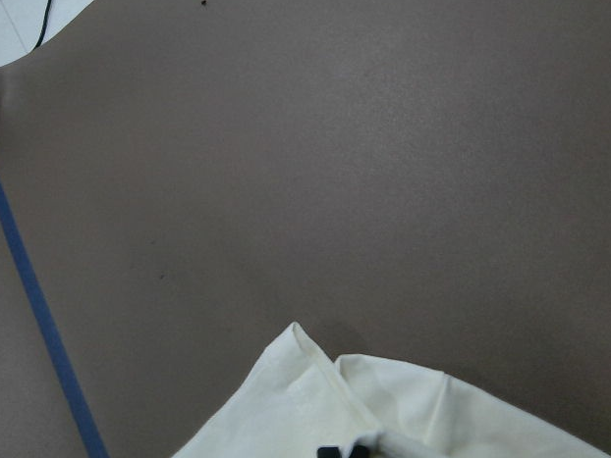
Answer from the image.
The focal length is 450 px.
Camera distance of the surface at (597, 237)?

18.3 cm

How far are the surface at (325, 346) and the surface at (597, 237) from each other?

12.2 cm

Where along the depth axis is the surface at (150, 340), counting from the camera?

23.6 cm

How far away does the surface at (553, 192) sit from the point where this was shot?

19.4 cm

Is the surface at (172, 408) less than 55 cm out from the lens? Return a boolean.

True

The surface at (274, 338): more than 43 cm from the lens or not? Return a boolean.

False

